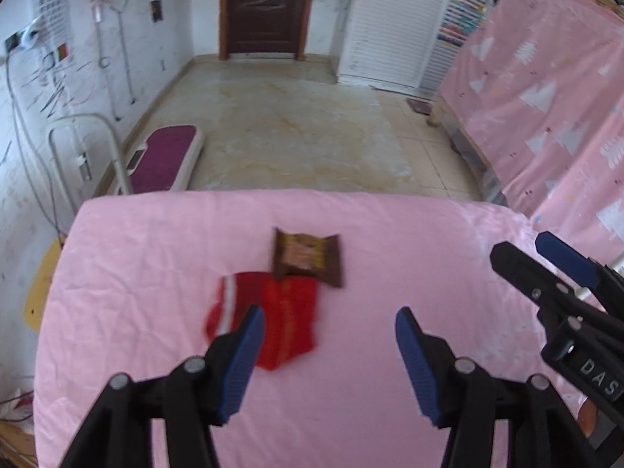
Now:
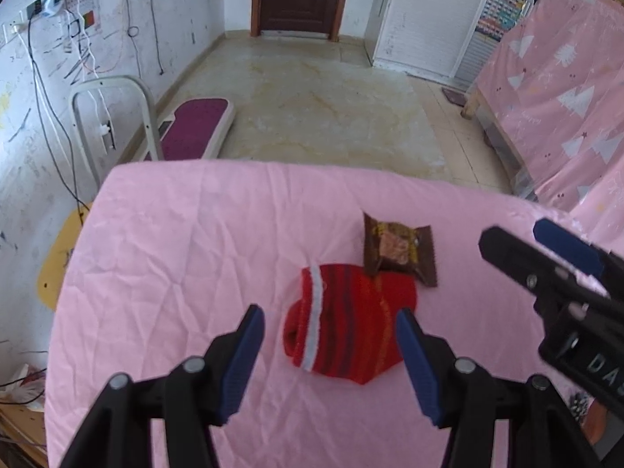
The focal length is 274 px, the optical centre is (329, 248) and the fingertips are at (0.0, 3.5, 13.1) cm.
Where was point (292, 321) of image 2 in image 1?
[210, 318]
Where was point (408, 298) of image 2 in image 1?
[309, 297]
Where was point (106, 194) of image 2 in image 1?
[78, 226]
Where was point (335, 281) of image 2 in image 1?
[245, 286]
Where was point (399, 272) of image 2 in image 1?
[305, 276]
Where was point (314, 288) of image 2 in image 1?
[227, 292]
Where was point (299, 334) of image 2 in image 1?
[213, 328]
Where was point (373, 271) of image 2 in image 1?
[280, 276]
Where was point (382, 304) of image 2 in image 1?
[283, 303]
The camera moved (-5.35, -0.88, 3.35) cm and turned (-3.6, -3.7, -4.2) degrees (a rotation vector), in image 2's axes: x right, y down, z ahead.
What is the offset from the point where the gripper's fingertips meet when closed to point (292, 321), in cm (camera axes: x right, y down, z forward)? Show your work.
Same point in image 1: (210, 318)
Lens distortion: too large to triangulate
Estimated depth ≈ 14.7 cm
Right of the camera ≈ -2.0 cm
Down from the camera ≈ 4.1 cm
From the fingertips = (right, down, depth) − fingertips = (-2.0, 4.1, 14.7) − (0.0, 3.5, 13.1) = (-2.0, 0.6, 1.6) cm
Between the fingers? maybe
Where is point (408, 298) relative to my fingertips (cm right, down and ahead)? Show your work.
Same point in image 1: (309, 297)
Lens distortion: small
Without the rotation = (309, 297) rotated by (3.6, 3.7, 4.2) degrees = (324, 278)
Shift in x = 324 − 408 = -84 px
Pixels from centre = 324 − 329 = -5 px
Depth = (focal length × move right − pixels from centre × move ahead) ÷ shift = (274 × (-5.35) − (-5) × 3.35) ÷ (-84) = (-1465.9 − (-16.75)) ÷ (-84) = -1449.15 ÷ (-84) = 17.3 cm
Right of the camera ≈ 5.3 cm
Down from the camera ≈ 3.3 cm
From the fingertips = (right, down, depth) − fingertips = (5.3, 3.3, 17.3) − (0.0, 3.5, 13.1) = (5.3, -0.2, 4.2) cm
Between the fingers? no
